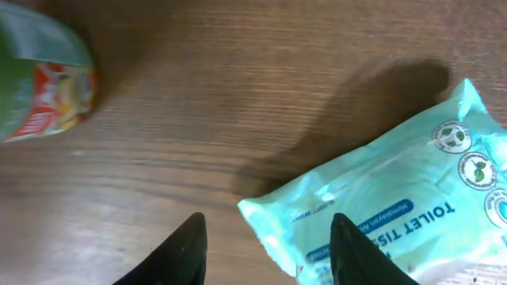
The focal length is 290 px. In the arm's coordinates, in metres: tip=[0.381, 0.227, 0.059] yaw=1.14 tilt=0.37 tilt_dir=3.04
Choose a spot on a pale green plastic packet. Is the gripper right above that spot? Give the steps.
Pale green plastic packet: at (438, 190)
Where the gripper would land: (277, 183)
Offset right in the picture ≈ 0.065 m
Offset up in the picture ≈ 0.008 m (measured in the arm's xy plane; from this camera angle, the point appears below the landing spot)
Picture right, in the arm's axes = (cos(yaw), sin(yaw)) = (cos(1.14), sin(1.14)) = (0.418, 0.909)
Picture up, in the arm's axes = (-sin(yaw), cos(yaw)) = (-0.909, 0.418)
Move = offset right × picture right + offset up × picture up = 0.065 × (0.418, 0.909) + 0.008 × (-0.909, 0.418) = (0.020, 0.062) m
Target = tip + move = (0.381, 0.227) + (0.020, 0.062) = (0.401, 0.289) m
Distance to move = √(0.020² + 0.062²) = 0.065 m
Lined up (within 0.02 m)? 0.065 ≥ 0.02, so no
